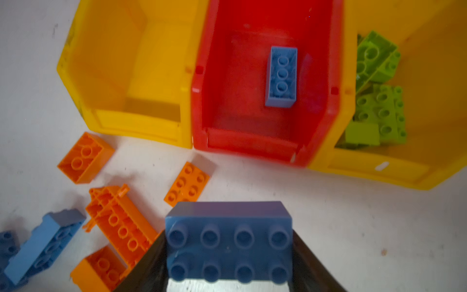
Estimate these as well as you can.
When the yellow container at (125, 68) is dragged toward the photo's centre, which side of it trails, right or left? left
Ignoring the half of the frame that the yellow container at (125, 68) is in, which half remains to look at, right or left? right
